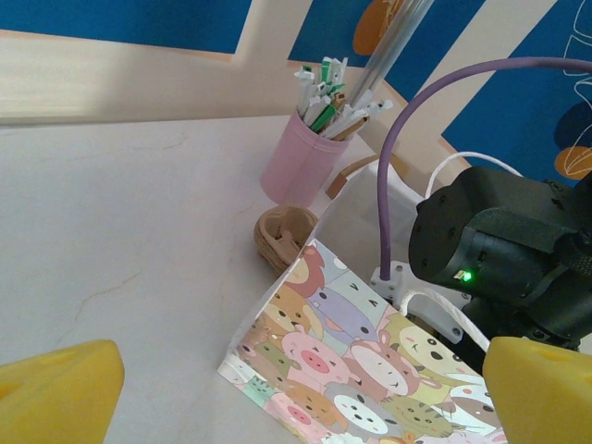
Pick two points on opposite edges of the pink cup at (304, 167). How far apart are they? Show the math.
Real size: about 9.8 cm
Edges: (274, 151), (327, 179)
Size in pixels = sqrt((327 - 274)^2 + (179 - 151)^2) = 60 px
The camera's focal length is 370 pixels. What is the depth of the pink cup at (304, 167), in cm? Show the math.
Distance from the camera = focal length * real size / size in pixels = 370 * 9.8 / 60 = 60.4 cm
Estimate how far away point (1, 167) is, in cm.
46.2
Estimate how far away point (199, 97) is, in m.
0.680
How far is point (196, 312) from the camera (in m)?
0.449
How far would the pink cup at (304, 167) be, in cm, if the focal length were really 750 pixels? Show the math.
Distance from the camera = focal length * real size / size in pixels = 750 * 9.8 / 60 = 122.5 cm
